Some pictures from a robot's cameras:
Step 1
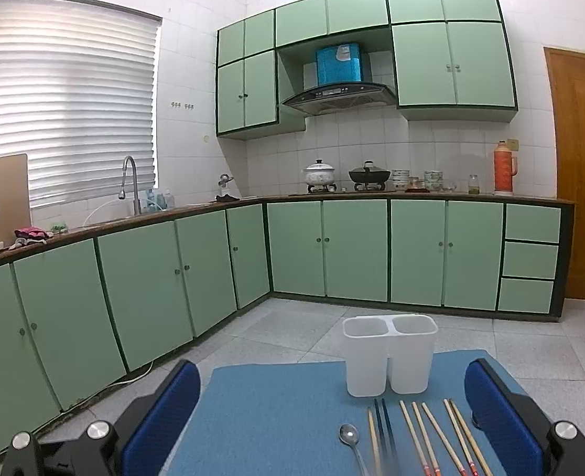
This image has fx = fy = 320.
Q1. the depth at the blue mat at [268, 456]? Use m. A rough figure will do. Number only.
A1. 0.4

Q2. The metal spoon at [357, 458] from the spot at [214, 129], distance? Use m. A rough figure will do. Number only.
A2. 2.7

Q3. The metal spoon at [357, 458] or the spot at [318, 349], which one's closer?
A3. metal spoon at [357, 458]

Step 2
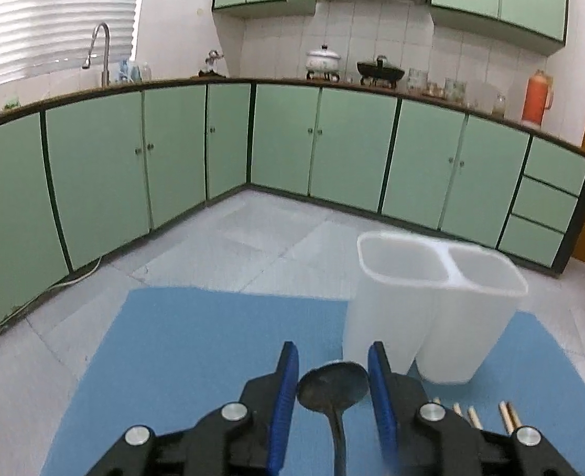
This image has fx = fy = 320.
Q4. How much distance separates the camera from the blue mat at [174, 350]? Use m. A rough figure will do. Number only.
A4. 0.3

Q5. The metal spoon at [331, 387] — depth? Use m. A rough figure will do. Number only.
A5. 0.1

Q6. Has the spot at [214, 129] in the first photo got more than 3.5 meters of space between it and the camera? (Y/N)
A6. N

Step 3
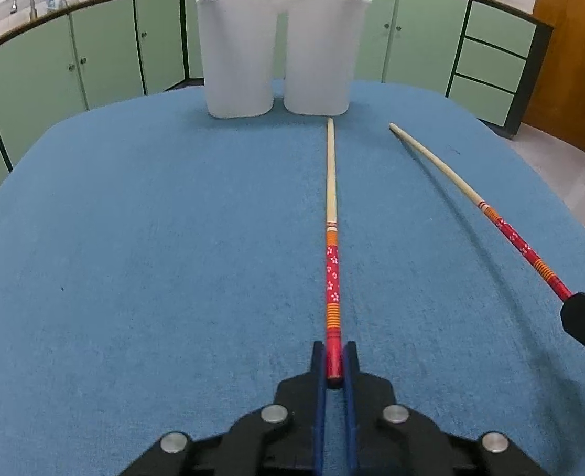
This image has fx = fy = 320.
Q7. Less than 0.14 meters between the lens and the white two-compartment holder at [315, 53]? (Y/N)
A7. N

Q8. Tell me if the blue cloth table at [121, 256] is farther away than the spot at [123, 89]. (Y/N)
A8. N

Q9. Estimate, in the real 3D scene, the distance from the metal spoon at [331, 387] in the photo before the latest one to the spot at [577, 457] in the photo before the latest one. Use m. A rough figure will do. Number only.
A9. 0.3

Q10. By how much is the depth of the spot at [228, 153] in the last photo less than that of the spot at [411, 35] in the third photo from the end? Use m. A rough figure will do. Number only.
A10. 1.5

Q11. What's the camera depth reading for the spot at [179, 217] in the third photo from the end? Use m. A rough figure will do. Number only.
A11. 1.7

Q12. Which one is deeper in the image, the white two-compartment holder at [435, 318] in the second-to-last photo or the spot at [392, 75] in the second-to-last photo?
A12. spot at [392, 75] in the second-to-last photo

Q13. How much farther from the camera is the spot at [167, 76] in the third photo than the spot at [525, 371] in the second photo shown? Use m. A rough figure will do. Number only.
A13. 1.5

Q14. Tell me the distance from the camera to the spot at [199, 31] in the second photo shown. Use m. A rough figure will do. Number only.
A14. 2.0

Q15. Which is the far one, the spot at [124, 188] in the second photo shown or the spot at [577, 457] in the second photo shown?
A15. spot at [124, 188] in the second photo shown

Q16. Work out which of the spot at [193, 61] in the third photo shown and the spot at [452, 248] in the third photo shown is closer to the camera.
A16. spot at [452, 248] in the third photo shown

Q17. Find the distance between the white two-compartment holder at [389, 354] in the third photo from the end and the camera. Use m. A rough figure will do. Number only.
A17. 0.5

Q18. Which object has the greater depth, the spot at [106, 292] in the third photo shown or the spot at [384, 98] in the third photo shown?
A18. spot at [384, 98] in the third photo shown

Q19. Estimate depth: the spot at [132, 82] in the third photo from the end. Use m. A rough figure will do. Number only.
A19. 1.9

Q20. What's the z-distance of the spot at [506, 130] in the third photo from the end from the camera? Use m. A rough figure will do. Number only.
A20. 1.9

